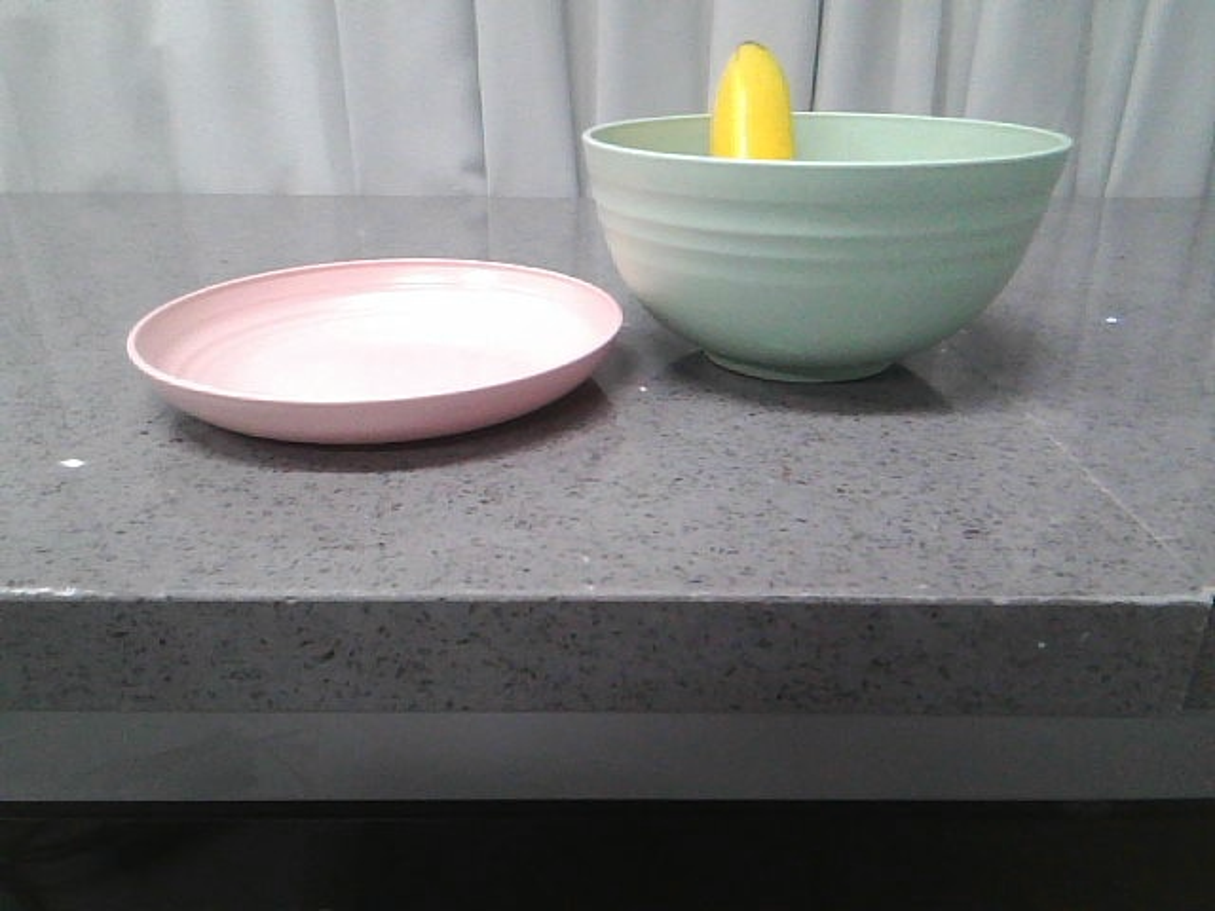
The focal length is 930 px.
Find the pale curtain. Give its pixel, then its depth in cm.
(99, 97), 80.5 cm
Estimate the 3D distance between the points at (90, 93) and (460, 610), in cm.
77.1
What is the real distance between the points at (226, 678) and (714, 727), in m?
0.15
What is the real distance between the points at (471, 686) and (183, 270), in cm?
74.5
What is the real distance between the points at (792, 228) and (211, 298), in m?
0.27
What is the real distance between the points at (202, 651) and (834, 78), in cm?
72.2
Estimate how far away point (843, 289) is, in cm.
33.1
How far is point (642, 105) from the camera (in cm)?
80.9
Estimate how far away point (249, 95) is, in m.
0.82
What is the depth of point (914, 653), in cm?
25.8
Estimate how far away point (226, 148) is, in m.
0.83
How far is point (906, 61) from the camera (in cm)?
80.9
